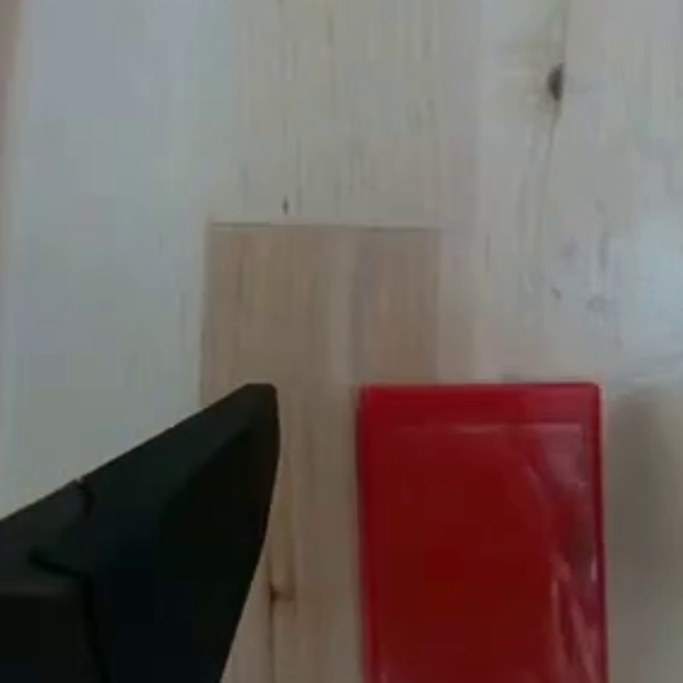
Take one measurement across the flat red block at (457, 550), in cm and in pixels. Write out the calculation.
Actual size ~ 3.4 cm
Opposite edges: (361, 553), (605, 547)
Size in the image = sqrt((605 - 361)**2 + (553 - 547)**2) = 244 px
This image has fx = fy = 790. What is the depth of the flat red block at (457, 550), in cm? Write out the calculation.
Depth = focal length * actual size / size in the image = 790 * 3.4 / 244 = 11.0 cm
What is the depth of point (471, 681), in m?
0.109
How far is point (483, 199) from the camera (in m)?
0.128
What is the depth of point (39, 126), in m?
0.128
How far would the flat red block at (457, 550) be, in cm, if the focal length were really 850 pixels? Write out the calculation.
Depth = focal length * actual size / size in the image = 850 * 3.4 / 244 = 11.8 cm
